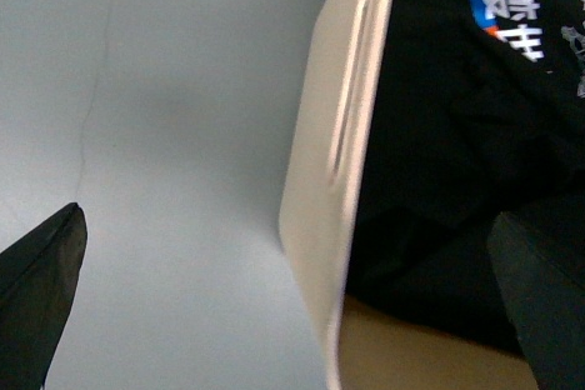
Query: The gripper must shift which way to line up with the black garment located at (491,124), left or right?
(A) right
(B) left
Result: A
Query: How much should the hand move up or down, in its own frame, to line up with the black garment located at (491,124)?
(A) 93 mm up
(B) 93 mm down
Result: B
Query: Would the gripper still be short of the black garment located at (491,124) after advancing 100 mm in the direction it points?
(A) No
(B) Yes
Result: B
